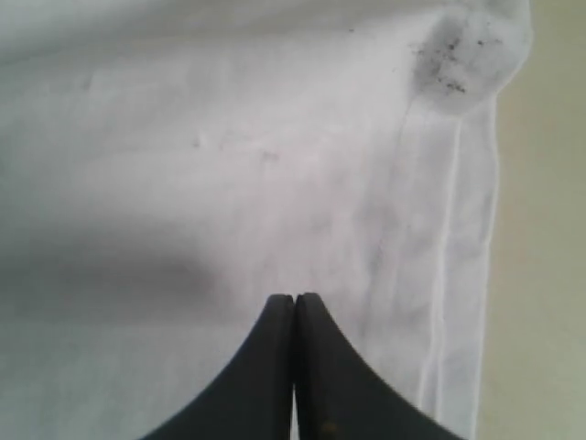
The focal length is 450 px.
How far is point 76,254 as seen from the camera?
133 millimetres

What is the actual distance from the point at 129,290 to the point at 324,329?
0.065 metres

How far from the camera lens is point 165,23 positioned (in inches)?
5.63

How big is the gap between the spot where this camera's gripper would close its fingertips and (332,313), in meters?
0.015

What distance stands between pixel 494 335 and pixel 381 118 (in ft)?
0.235

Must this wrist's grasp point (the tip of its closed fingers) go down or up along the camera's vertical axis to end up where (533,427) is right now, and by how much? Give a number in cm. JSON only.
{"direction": "down", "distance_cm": 3.0}

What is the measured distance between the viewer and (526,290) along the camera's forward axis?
13.3 centimetres

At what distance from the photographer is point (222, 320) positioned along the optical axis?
5.14 inches

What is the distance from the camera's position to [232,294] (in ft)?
0.431

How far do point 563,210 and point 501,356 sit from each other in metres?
0.047

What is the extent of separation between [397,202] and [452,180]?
18mm

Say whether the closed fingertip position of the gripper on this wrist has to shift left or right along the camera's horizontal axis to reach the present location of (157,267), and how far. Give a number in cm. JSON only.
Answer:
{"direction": "left", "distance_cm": 4.1}

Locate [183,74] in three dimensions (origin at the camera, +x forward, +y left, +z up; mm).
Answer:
(139, 33, 39)

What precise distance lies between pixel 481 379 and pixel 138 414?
0.319 ft

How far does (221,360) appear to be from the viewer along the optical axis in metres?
0.129

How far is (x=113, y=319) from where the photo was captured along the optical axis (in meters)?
0.131

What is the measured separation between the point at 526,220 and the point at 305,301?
0.073 meters

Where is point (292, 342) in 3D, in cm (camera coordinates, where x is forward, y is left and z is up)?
(9.5, 0.0, -3.0)

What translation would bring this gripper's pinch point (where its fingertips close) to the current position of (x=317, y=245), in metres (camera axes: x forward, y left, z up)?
(0.013, -0.006, 0.021)

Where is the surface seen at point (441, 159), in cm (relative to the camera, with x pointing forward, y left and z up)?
(13.8, -4.6, 1.2)

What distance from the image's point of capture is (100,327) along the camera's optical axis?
13.1cm

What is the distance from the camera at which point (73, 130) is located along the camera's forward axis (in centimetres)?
13.7
